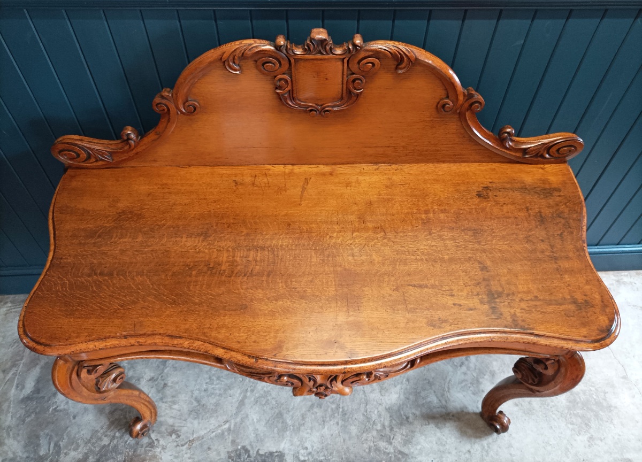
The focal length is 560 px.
In this picture, how far from the camera is pixel <591, 172>?
Answer: About 1.6 metres
camera to the carved foliage ornament at <321, 379> distance pls
Answer: About 1.1 metres
Distance of pixel <472, 131> from camera < 3 metres? Reply YES or NO.
Answer: YES
Along the viewing direction, how far away is pixel <496, 116>?
Answer: About 1.5 metres
What's the camera depth reading for pixel <121, 108>?
Answer: About 1.4 metres
The carved foliage ornament at <321, 379> from pixel <591, 172>, distance?
Answer: About 1.1 metres
